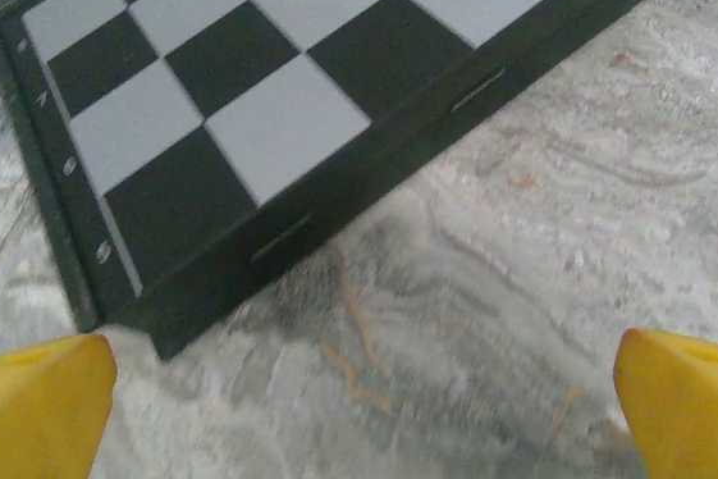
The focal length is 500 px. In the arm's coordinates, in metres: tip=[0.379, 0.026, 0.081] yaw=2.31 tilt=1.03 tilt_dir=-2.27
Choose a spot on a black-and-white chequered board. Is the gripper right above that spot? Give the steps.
Black-and-white chequered board: pixel (297, 82)
Where the gripper would land: (407, 408)
Offset right in the image ≈ -0.024 m
Offset up in the image ≈ 0.091 m
Image right, in the arm's axes = (cos(yaw), sin(yaw)) = (cos(2.31), sin(2.31)) = (-0.674, 0.739)
Image up, in the arm's axes = (-sin(yaw), cos(yaw)) = (-0.739, -0.674)
Move = offset right × image right + offset up × image up = -0.024 × (-0.674, 0.739) + 0.091 × (-0.739, -0.674) = (-0.051, -0.079) m
New position = tip + move = (0.379, 0.026) + (-0.051, -0.079) = (0.328, -0.053) m
Length of the move = √((-0.051)² + (-0.079)²) = 0.094 m
Lined up (within 0.02 m)? 0.094 ≥ 0.02, so no
